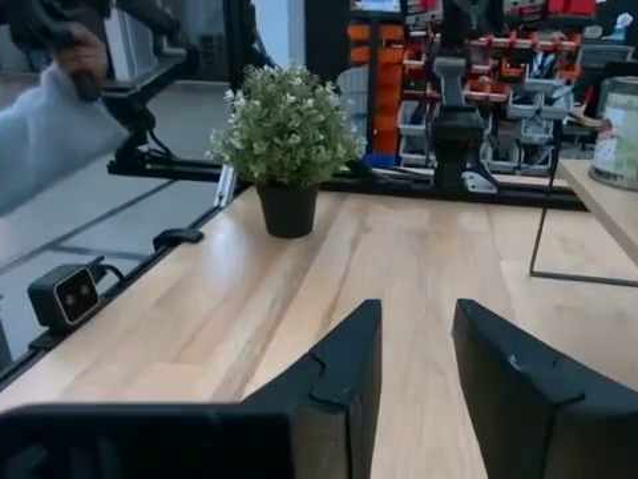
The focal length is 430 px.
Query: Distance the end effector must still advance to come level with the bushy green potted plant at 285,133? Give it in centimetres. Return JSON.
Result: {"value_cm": 42.1}
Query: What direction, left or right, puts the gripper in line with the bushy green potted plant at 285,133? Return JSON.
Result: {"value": "left"}
